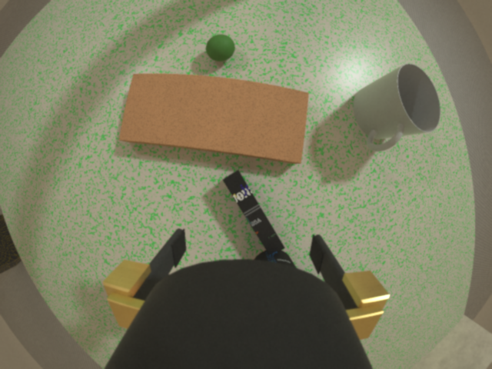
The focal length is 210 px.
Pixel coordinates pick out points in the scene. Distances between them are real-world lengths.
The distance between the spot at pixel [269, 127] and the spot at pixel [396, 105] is 17.0 centimeters.
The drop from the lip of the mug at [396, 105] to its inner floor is 10.6 centimeters.
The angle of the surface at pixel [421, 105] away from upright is 0 deg.
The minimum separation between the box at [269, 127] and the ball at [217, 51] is 3.2 centimeters.
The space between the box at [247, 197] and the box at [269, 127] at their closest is 2.0 centimeters.
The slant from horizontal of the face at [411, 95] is 90 deg.
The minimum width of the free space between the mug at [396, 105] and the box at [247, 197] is 17.6 centimeters.
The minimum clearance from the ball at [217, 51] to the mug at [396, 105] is 20.5 centimeters.
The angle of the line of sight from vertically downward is 6 deg.
